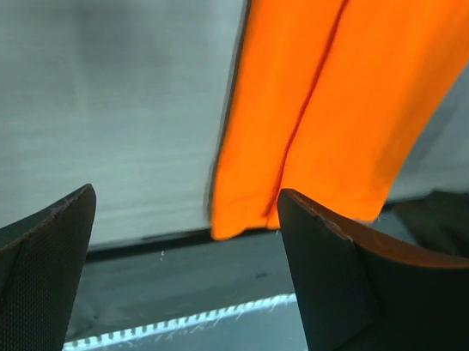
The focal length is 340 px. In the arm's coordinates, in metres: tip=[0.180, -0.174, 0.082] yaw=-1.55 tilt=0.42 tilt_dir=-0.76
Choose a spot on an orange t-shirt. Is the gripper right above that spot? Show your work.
Orange t-shirt: at (333, 74)
Where the gripper would land: (154, 121)
Offset right in the image ~ 0.119 m
Offset up in the image ~ 0.020 m
Image right, in the arm's axes = (cos(yaw), sin(yaw)) = (cos(-1.55), sin(-1.55)) = (0.021, -1.000)
Image up, in the arm's axes = (-sin(yaw), cos(yaw)) = (1.000, 0.021)
Move = offset right * image right + offset up * image up = 0.119 * (0.021, -1.000) + 0.020 * (1.000, 0.021) = (0.022, -0.119) m
New position = tip + move = (0.180, -0.174) + (0.022, -0.119) = (0.202, -0.293) m
Distance to move = sqrt(0.022**2 + (-0.119)**2) = 0.121 m
Lined up (within 0.02 m)? 0.121 >= 0.02, so no
